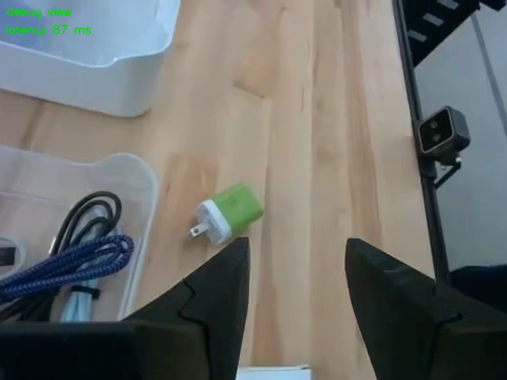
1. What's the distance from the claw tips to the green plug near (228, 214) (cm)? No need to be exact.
14
